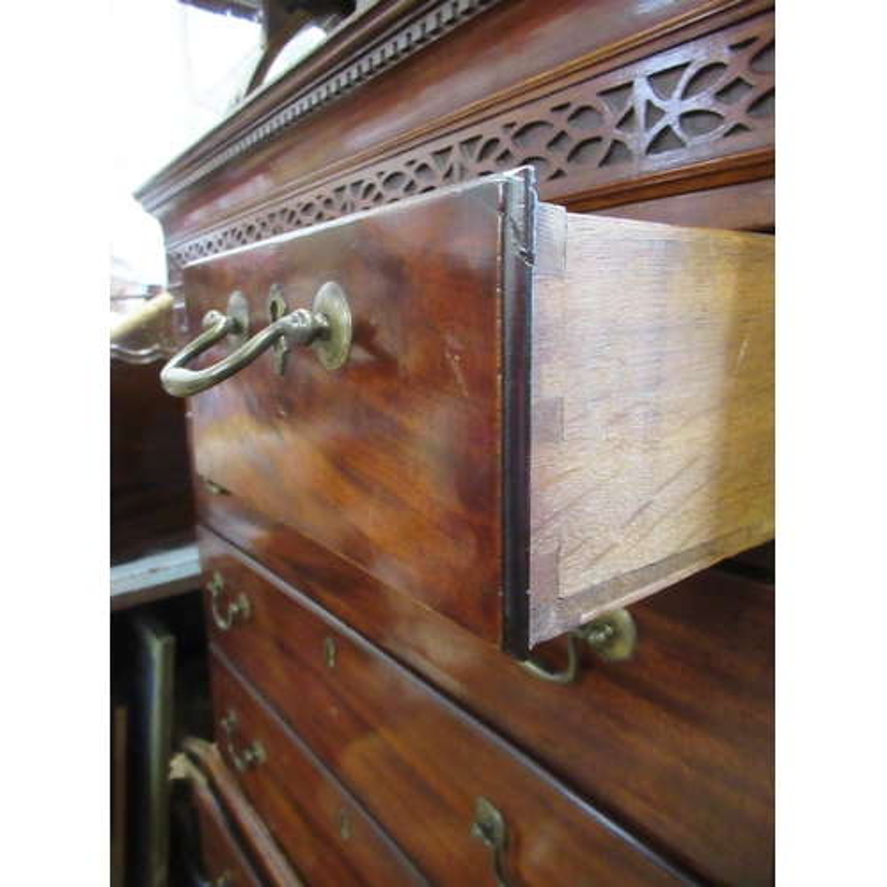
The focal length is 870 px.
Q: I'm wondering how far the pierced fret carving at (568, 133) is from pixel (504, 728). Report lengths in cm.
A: 47.7
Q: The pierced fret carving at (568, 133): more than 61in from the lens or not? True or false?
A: false
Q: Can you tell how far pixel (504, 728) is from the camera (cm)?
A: 73.5
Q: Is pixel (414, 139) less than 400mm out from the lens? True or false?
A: false
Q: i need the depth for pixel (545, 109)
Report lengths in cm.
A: 64.1
